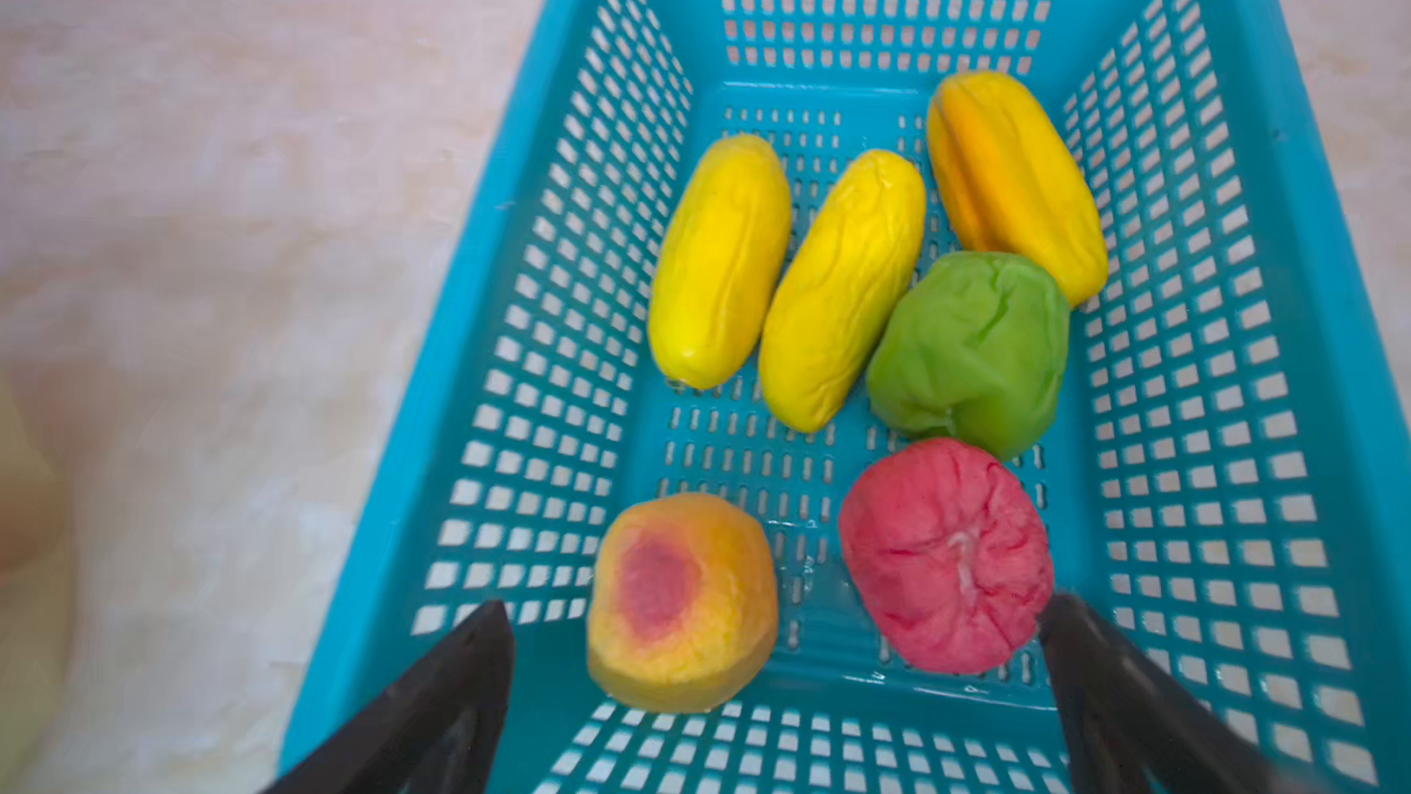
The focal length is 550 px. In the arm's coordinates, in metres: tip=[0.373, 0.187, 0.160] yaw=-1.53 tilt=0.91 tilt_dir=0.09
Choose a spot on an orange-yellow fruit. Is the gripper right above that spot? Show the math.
Orange-yellow fruit: at (684, 605)
Spot straight below the gripper: (794, 618)
Gap right in the image ≈ -0.029 m
Gap up in the image ≈ 0.004 m
Image right, in the arm's axes = (cos(yaw), sin(yaw)) = (cos(-1.53), sin(-1.53)) = (0.041, -0.999)
Image up, in the arm's axes = (-sin(yaw), cos(yaw)) = (0.999, 0.041)
Move = gap right × image right + gap up × image up = -0.029 × (0.041, -0.999) + 0.004 × (0.999, 0.041) = (0.003, 0.029) m
Target = tip + move = (0.373, 0.187) + (0.003, 0.029) = (0.376, 0.216) m
Distance to move = √(0.003² + 0.029²) = 0.029 m
Lined up (within 0.02 m)? 0.029 ≥ 0.02, so no
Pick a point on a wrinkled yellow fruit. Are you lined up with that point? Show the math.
Wrinkled yellow fruit: at (847, 278)
Spot straight below the gripper: (794, 618)
Gap right in the image ≈ 0.025 m
Gap up in the image ≈ 0.117 m
Image right, in the arm's axes = (cos(yaw), sin(yaw)) = (cos(-1.53), sin(-1.53)) = (0.041, -0.999)
Image up, in the arm's axes = (-sin(yaw), cos(yaw)) = (0.999, 0.041)
Move = gap right × image right + gap up × image up = 0.025 × (0.041, -0.999) + 0.117 × (0.999, 0.041) = (0.118, -0.020) m
Target = tip + move = (0.373, 0.187) + (0.118, -0.020) = (0.491, 0.167) m
Distance to move = √(0.118² + (-0.020)²) = 0.120 m
Lined up (within 0.02 m)? 0.120 ≥ 0.02, so no
